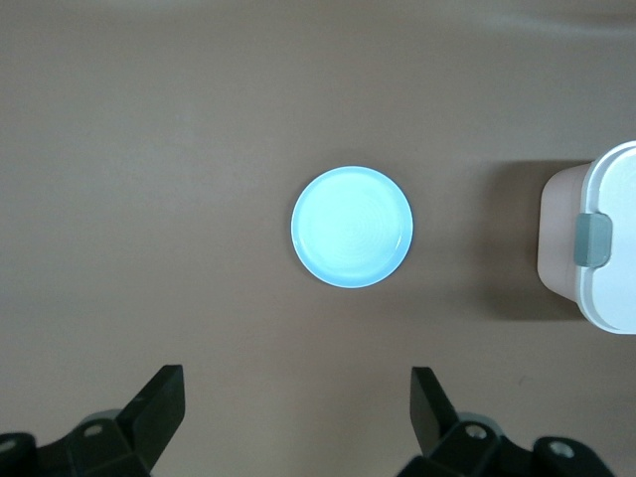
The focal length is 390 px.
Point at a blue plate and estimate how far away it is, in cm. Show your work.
Location: (352, 218)
Opposite edges: (309, 270), (395, 183)
Apparent span = √((395 - 309)² + (270 - 183)²) = 122 px
Actual span ≈ 18.6 cm
Depth = focal length × actual span / apparent span = 390 × 18.6 / 122 = 59.5 cm
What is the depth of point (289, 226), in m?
0.603
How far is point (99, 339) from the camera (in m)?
0.614
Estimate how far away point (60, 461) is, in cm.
10.0
